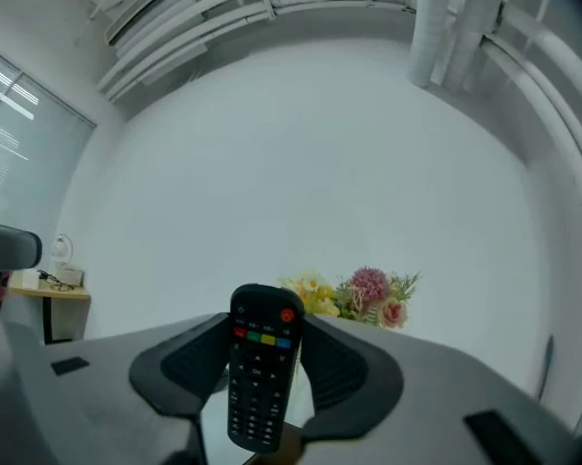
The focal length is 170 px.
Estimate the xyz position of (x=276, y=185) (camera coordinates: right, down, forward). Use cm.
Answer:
(-5.2, -17.1, 60.8)

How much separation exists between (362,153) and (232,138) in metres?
0.581

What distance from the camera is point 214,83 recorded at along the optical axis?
3.052 ft

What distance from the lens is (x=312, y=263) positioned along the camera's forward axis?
20.34 inches

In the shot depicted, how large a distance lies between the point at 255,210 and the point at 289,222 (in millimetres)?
135

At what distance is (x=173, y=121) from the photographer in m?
0.911

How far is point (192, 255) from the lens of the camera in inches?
23.83

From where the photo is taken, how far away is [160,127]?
0.940 metres

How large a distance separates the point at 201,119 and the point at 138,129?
3.005 ft

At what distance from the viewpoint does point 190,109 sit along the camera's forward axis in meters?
0.900

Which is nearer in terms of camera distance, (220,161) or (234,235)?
(234,235)

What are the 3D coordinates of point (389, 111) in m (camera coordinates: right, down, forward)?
(0.434, -0.503, 0.599)

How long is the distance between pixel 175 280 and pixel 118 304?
1.694ft

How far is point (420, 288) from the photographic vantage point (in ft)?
1.435

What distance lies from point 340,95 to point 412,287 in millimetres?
830

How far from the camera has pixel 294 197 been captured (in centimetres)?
58.3

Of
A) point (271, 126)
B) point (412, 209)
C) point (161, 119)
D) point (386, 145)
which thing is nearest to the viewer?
point (412, 209)

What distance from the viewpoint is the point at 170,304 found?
1.869ft

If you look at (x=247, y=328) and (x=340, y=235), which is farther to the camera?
(x=340, y=235)

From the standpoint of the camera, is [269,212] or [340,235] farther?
[269,212]

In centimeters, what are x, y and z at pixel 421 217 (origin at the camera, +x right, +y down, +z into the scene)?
(41.4, -4.5, 48.5)

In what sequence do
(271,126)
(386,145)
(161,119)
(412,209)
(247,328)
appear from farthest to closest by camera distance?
(161,119), (271,126), (386,145), (412,209), (247,328)

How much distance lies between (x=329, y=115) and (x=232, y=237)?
649 mm
